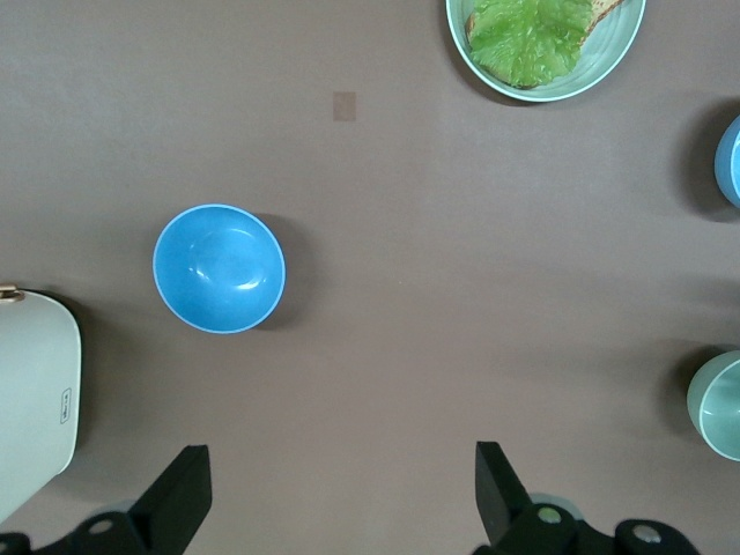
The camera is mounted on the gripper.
remaining stroke from the gripper tips to the blue bowl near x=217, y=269: 34.4cm.
TCP correction for the blue bowl: Left 16.5cm, up 4.6cm.
